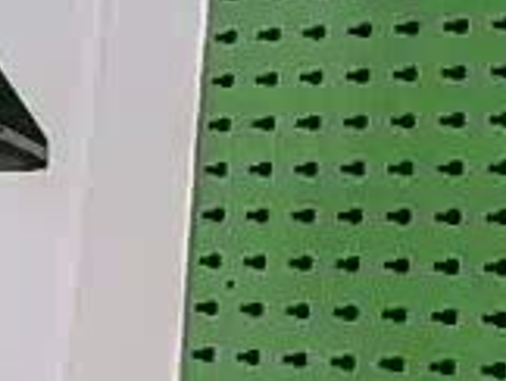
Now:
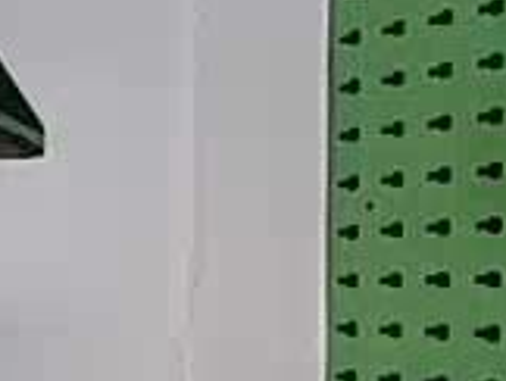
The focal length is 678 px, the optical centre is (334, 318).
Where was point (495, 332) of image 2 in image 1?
out of view
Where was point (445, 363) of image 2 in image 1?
out of view
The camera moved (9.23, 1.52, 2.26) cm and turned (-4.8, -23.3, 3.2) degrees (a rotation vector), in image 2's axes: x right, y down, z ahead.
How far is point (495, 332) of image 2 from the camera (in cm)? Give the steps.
Same point in image 1: out of view, so can't triangulate
Depth by eye ≈ 62.6 cm
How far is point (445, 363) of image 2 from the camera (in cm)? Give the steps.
Same point in image 1: out of view, so can't triangulate
Depth by eye ≈ 64.5 cm
